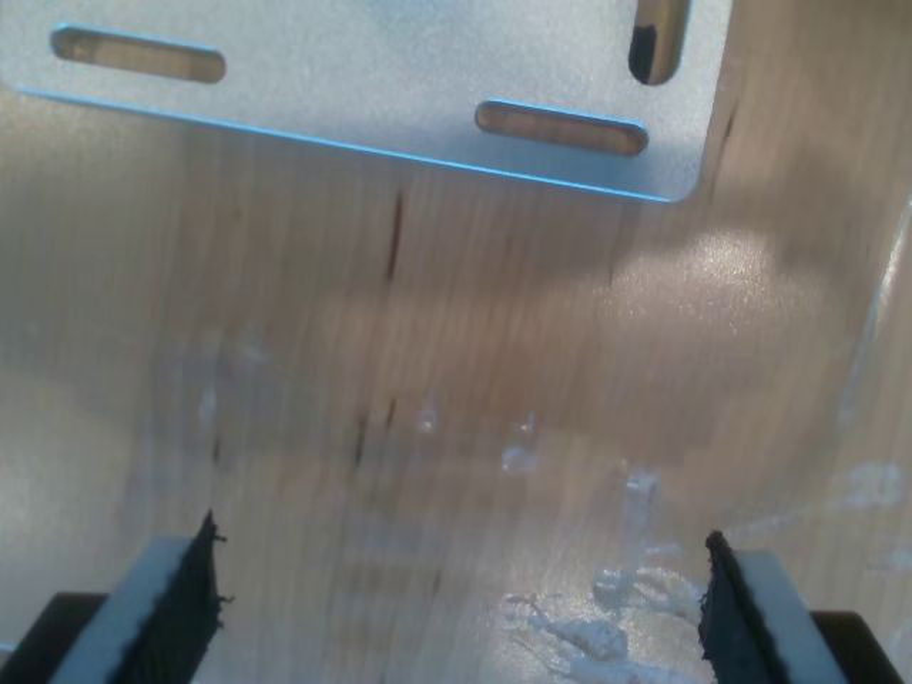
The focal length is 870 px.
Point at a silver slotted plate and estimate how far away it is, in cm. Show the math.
Location: (401, 86)
Opposite edges: (79, 99), (713, 99)
Span in the image = 713 - 79 = 634 px
Physical span ≈ 11.4 cm
Distance = focal length × physical span / span in the image = 870 × 11.4 / 634 = 15.6 cm
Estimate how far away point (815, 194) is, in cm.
16.2
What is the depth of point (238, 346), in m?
0.167
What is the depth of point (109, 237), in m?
0.164
